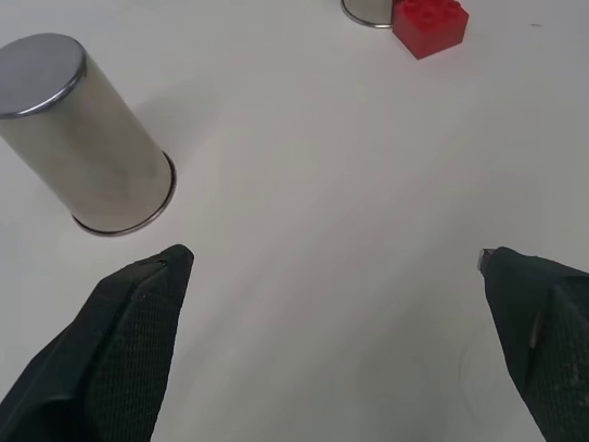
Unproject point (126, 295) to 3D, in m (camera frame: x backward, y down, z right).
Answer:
(-0.070, 0.012, -0.028)

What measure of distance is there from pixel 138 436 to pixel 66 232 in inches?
7.78

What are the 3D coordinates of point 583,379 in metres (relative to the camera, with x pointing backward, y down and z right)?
(-0.064, 0.024, 0.044)

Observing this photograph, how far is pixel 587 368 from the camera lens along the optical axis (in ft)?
0.207

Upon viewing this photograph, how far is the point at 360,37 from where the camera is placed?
285 mm

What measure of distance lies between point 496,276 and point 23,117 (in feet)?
0.553

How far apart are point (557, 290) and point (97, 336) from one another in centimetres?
7.3

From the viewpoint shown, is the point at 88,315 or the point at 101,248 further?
the point at 101,248

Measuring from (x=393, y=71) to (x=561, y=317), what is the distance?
22.9 cm

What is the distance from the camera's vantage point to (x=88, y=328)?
0.209 feet

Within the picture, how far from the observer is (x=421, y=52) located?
264 millimetres

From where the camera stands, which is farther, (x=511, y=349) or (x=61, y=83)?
(x=61, y=83)

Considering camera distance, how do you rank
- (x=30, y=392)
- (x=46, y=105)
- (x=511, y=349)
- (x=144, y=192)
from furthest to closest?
(x=144, y=192), (x=46, y=105), (x=511, y=349), (x=30, y=392)

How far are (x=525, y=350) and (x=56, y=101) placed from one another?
0.172 meters

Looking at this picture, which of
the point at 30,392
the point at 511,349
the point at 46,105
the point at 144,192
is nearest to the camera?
the point at 30,392

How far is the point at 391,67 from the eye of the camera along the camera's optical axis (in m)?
0.270

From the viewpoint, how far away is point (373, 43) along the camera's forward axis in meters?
0.281

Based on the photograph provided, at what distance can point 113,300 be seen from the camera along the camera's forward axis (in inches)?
2.73

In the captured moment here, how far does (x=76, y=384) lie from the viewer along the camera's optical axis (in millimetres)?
56

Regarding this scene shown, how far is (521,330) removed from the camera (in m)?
0.081

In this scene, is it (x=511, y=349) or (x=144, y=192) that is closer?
(x=511, y=349)

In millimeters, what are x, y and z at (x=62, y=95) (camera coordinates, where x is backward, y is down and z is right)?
(-162, -48, -88)

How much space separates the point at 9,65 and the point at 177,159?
0.325 ft
